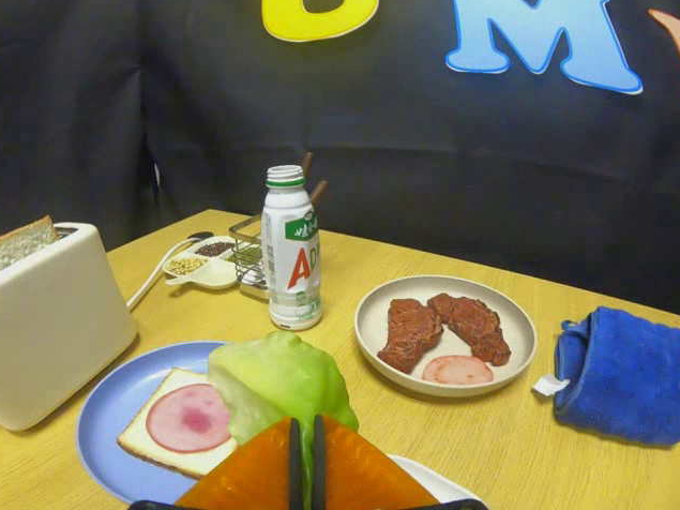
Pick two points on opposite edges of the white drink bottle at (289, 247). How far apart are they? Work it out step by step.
True span ≈ 5.7 cm
Edge pixels: (263, 249), (318, 245)
Span in pixels = √((318 − 263)² + (249 − 245)²) = 55 px
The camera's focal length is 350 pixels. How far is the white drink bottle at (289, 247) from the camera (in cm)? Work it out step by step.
Depth = focal length × true span / span in pixels = 350 × 5.7 / 55 = 36.3 cm
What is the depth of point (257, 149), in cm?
71.0
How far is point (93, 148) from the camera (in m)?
0.747
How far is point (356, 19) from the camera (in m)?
0.471
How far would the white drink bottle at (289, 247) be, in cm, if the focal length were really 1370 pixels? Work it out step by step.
Depth = focal length × true span / span in pixels = 1370 × 5.7 / 55 = 142.0 cm
